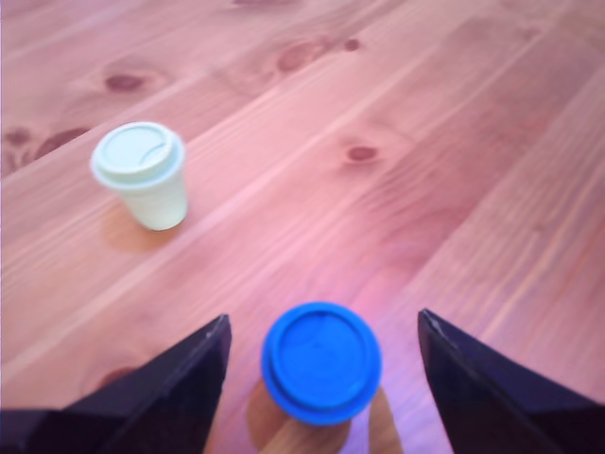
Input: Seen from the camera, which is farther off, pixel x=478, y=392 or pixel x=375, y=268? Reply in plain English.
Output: Pixel x=375, y=268 is further.
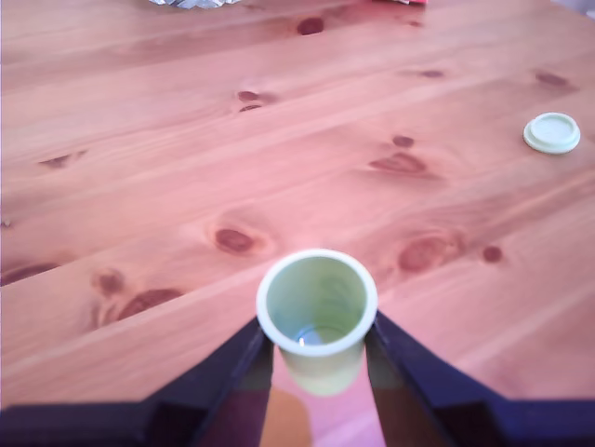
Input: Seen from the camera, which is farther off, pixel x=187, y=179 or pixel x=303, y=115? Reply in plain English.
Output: Pixel x=303, y=115 is further.
